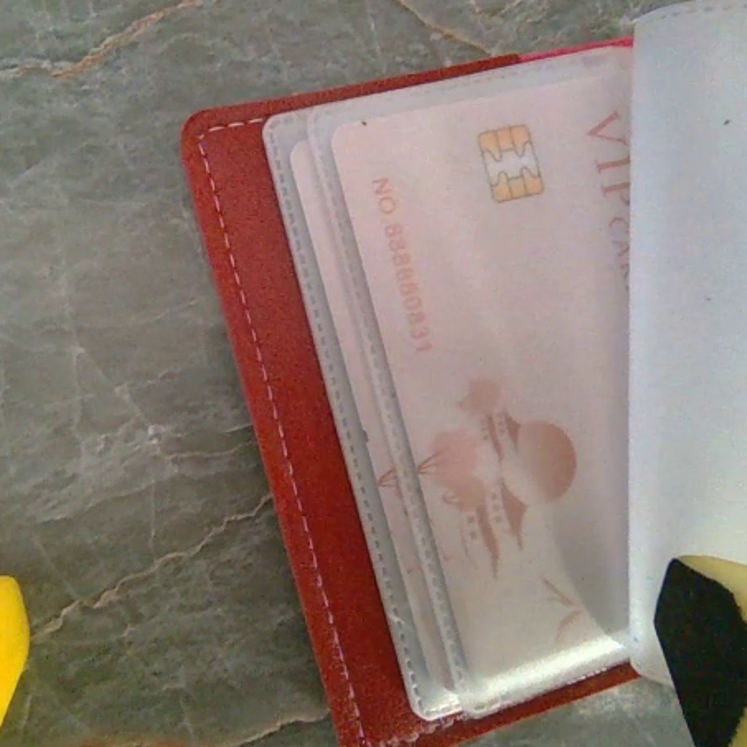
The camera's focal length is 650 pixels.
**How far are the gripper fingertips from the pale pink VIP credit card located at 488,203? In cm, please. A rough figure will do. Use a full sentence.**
The gap from the gripper tips to the pale pink VIP credit card located at 488,203 is around 6 centimetres.

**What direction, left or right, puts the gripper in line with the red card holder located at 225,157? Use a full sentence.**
Aligning the TCP with the red card holder located at 225,157 requires a shift to the left.

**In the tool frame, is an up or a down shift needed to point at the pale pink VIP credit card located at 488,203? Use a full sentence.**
To aim directly at the pale pink VIP credit card located at 488,203, the end effector must shift, in its own frame, up.

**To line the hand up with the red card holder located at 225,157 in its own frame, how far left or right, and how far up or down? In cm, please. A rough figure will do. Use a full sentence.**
To center the red card holder located at 225,157 on the tool axis, the gripper moves 2 centimetres left and 6 centimetres up.

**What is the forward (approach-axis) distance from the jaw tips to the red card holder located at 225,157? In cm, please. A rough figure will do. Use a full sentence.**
Along the tool axis, the red card holder located at 225,157 sits beyond the tool tip by 4 centimetres.

